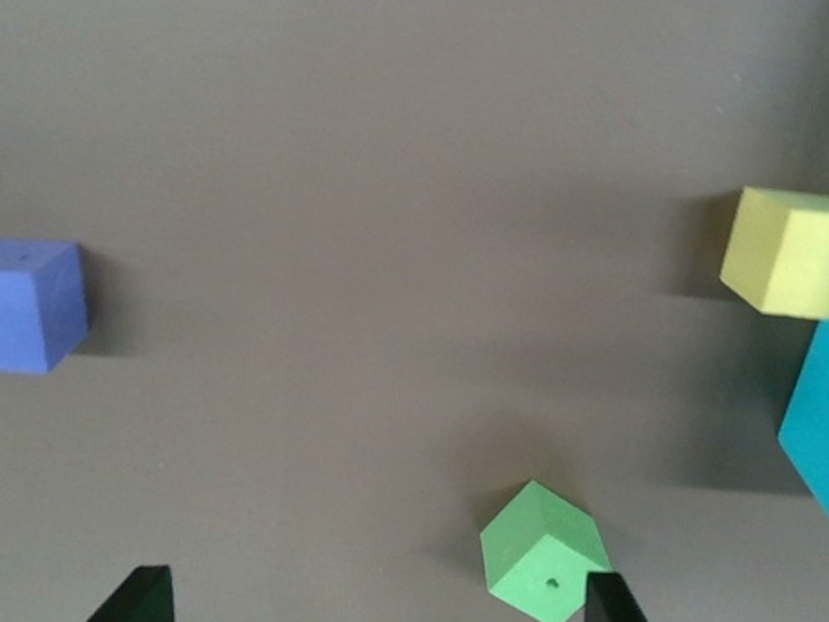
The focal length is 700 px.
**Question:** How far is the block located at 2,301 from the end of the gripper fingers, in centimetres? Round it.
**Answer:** 31 centimetres

